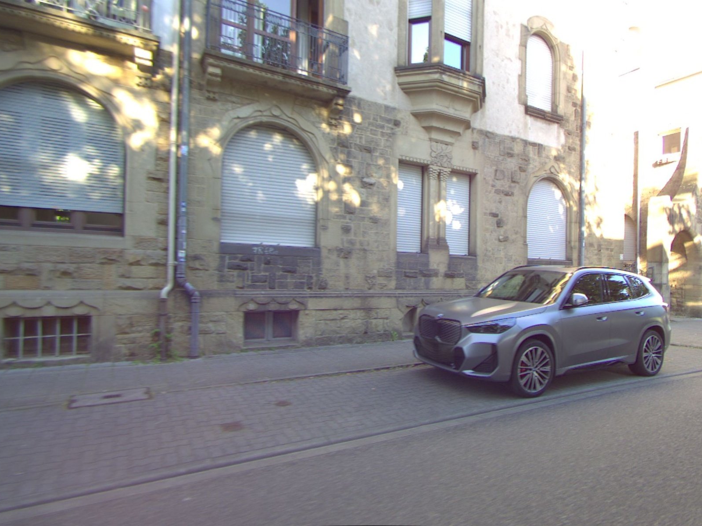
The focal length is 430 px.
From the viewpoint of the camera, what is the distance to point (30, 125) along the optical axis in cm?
643

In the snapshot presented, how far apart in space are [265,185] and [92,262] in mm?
2937

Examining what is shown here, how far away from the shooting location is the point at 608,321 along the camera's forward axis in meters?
5.90

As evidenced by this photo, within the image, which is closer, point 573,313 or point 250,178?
point 573,313

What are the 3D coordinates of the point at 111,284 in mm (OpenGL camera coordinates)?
(-3569, -313, -6684)

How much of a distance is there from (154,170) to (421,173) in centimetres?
532

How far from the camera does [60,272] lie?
21.0 ft

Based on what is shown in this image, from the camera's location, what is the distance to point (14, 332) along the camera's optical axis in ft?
20.8

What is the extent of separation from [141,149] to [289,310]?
11.6ft

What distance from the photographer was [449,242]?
9995mm

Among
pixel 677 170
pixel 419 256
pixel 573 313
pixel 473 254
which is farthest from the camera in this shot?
pixel 677 170

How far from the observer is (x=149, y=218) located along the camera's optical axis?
6915 mm

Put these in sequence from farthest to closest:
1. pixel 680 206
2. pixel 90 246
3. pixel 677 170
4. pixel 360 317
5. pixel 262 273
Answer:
pixel 677 170 → pixel 680 206 → pixel 360 317 → pixel 262 273 → pixel 90 246

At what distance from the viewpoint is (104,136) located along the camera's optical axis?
6.82 meters

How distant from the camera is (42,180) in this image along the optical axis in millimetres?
6511

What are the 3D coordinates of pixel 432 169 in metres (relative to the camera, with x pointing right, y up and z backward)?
(1.81, 2.00, -9.51)

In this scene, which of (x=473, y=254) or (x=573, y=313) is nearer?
(x=573, y=313)

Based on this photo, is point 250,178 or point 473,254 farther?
point 473,254

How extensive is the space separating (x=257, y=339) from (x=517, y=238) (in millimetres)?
6842

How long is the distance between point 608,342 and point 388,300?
4100 millimetres

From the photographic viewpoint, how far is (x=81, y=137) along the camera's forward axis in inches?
263

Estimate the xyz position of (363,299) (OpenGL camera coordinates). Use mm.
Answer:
(263, -686, -8556)

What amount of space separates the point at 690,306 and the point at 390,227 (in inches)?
519
